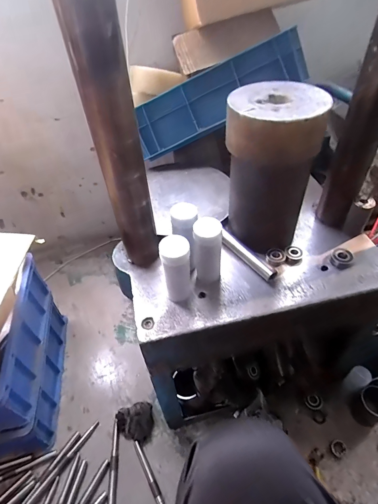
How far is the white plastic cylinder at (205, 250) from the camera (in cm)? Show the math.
Edge pixels: (207, 216), (207, 283)
Actual size ≈ 11.1 cm
Size in pixels = 283 - 216 = 67 px
Focal length ≈ 310 px
Distance from the camera = focal length × actual size / size in pixels = 310 × 11.1 / 67 = 51.4 cm
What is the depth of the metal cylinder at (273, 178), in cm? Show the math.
Edge pixels: (294, 81), (253, 251)
Actual size ≈ 30.3 cm
Size in pixels = √((294 - 253)² + (251 - 81)²) = 175 px
Distance from the camera = focal length × actual size / size in pixels = 310 × 30.3 / 175 = 53.7 cm
